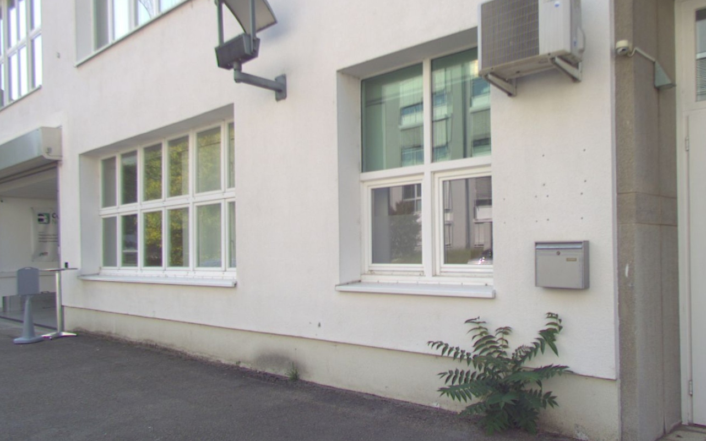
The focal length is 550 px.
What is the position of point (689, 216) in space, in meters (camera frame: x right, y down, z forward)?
(2.55, -0.03, 4.00)

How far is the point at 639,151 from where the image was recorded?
356 cm

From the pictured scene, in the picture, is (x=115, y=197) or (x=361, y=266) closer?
(x=361, y=266)

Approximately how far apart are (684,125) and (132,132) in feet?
24.3

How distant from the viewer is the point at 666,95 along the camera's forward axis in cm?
384

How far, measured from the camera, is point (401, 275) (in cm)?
525

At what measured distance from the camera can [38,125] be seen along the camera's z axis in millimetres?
11439

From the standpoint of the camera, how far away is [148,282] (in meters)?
8.01

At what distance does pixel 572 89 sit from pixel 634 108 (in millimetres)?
448

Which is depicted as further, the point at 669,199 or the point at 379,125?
the point at 379,125

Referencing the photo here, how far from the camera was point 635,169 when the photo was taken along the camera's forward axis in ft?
11.7

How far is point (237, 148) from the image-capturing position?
666cm

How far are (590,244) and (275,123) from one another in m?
3.73

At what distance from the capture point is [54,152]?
10.6m

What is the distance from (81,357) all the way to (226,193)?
474 cm

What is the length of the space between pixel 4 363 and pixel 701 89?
27.7ft

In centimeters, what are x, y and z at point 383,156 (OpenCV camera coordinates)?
(32, -63, 563)

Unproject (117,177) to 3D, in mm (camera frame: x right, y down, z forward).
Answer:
(-3976, -708, 9694)

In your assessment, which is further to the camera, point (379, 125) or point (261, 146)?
point (261, 146)

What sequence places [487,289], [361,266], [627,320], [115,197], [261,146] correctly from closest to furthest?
[627,320] → [487,289] → [361,266] → [261,146] → [115,197]

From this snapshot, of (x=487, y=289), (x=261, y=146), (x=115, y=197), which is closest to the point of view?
(x=487, y=289)

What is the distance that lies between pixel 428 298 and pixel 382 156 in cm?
182

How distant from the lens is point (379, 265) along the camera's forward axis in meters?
5.54
